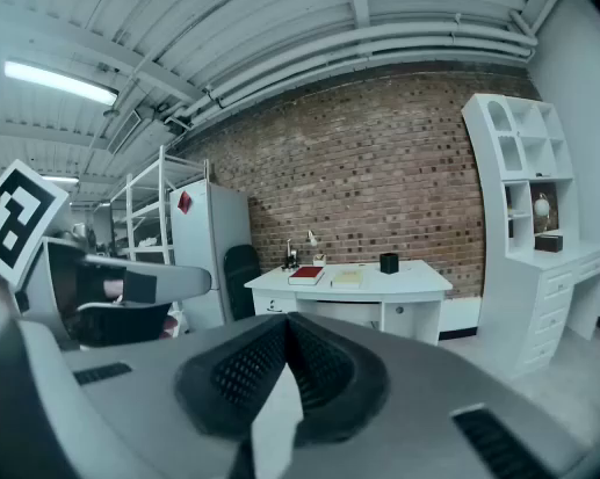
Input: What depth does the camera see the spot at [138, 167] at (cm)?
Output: 225.6
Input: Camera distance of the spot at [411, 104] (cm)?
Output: 110.4
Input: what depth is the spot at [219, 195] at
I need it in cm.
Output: 126.3
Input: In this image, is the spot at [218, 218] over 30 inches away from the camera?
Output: yep
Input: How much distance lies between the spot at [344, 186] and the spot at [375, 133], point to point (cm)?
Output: 51.6
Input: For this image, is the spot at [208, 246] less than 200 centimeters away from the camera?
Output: yep
